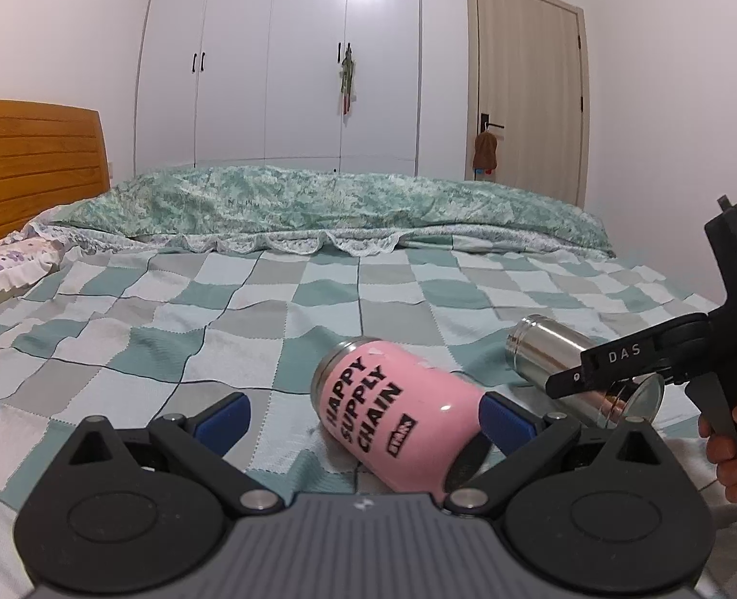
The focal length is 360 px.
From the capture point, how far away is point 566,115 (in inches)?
74.90

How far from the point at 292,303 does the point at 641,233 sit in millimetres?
2098

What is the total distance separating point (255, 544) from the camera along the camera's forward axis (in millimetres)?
47

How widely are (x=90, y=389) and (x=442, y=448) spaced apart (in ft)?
1.07

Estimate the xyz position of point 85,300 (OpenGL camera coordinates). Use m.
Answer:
(-0.467, 0.001, -0.460)

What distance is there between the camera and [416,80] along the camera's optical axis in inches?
70.16

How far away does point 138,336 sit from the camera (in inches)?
14.65

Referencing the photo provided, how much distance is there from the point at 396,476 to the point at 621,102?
2510mm

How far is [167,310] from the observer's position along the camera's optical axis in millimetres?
457

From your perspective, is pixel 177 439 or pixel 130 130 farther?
pixel 130 130

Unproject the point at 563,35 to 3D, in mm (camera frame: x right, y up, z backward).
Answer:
(1334, 1814, -1690)

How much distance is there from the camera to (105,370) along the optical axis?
11.98 inches

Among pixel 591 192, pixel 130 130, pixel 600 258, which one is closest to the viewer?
pixel 600 258

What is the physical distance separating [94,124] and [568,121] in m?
2.79

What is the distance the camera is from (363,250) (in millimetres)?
778

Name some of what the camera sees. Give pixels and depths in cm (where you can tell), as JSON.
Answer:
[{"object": "steel cup", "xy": [549, 361], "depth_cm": 28.2}, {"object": "rumpled green quilt", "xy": [318, 206], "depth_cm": 90.3}, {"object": "pink cup", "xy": [396, 418], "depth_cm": 19.1}, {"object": "checked bedspread", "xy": [270, 312], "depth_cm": 46.8}, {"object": "wooden headboard", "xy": [39, 163]}, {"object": "pillow", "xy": [15, 268]}]

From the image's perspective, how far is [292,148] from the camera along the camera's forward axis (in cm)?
186.4

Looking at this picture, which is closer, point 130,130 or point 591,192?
point 130,130
